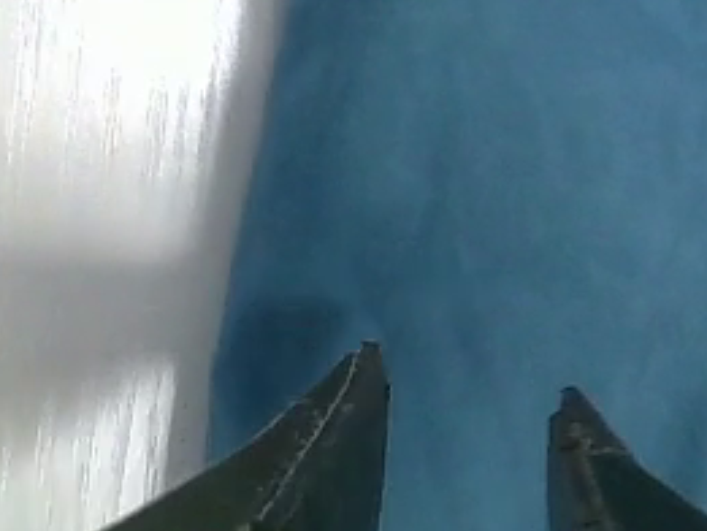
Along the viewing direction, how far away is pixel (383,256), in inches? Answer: 6.5 inches
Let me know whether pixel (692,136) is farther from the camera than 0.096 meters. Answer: yep
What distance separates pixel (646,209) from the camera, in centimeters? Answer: 18.6 centimeters
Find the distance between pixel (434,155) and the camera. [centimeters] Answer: 16.5 centimeters
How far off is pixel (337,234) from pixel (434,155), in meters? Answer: 0.020 meters
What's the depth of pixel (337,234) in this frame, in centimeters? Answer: 16.2 centimeters
